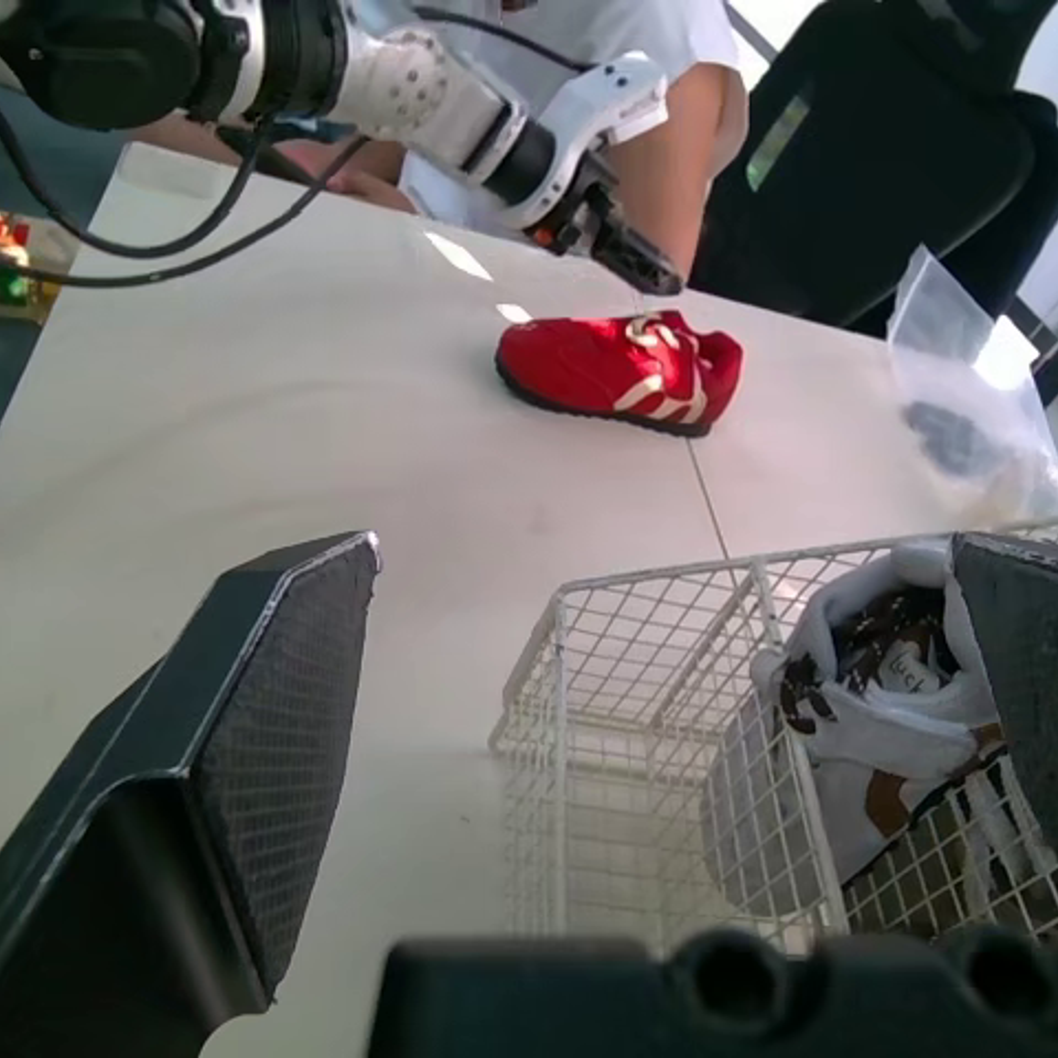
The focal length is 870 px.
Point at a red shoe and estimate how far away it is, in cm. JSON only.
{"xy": [649, 373], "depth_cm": 55.8}
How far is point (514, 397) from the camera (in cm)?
55.6
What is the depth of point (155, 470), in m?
0.409
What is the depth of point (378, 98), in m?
0.406
